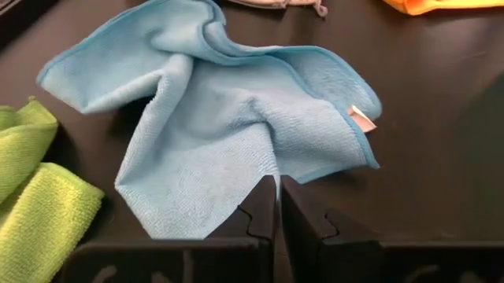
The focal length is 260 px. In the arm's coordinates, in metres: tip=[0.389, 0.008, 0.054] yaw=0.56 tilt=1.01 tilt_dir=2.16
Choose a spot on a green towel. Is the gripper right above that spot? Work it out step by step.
Green towel: pixel (31, 204)
Spot straight below the gripper: (274, 232)
Gap right in the image ≈ -0.146 m
Gap up in the image ≈ 0.011 m
Image right, in the arm's axes = (cos(yaw), sin(yaw)) = (cos(0.56), sin(0.56)) = (0.847, 0.531)
Image up, in the arm's axes = (-sin(yaw), cos(yaw)) = (-0.531, 0.847)
Move = gap right · image right + gap up · image up = -0.146 · (0.847, 0.531) + 0.011 · (-0.531, 0.847) = (-0.130, -0.068) m
New position = tip + move = (0.389, 0.008) + (-0.130, -0.068) = (0.259, -0.060) m
Length of the move = √((-0.130)² + (-0.068)²) = 0.147 m
Lined up (within 0.02 m)? 0.147 ≥ 0.02, so no
